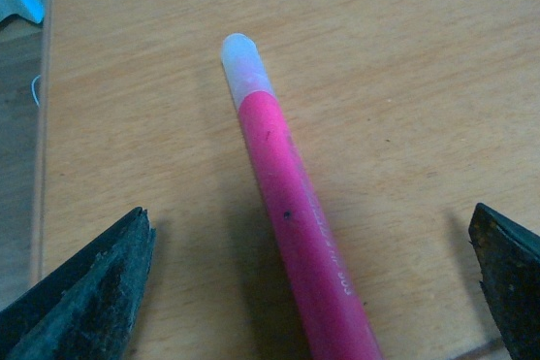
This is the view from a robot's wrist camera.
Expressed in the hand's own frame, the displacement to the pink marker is 8 mm right, 12 mm down and 24 mm back.
